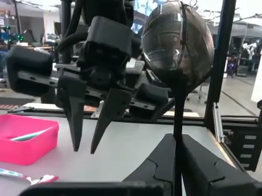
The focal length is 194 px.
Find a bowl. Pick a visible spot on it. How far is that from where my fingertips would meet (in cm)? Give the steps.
Where the fingertips would meet: pixel (178, 142), depth ≈ 11.0 cm
Bowl: pixel (176, 41), depth ≈ 9.3 cm
Forward = object depth − fingertip depth = 9.3 − 11.0 = -1.7 cm
Right of the fingertips ≈ -0.2 cm
Down from the fingertips ≈ -5.1 cm
Straight-line distance = √(forward² + right² + down²) = √((-1.7)² + (-0.2)² + (-5.1)²) = 5.4 cm
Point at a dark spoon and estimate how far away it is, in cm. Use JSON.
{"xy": [176, 54], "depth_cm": 9.3}
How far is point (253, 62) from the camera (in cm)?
512.5
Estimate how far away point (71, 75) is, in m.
0.217
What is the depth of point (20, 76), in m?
0.211
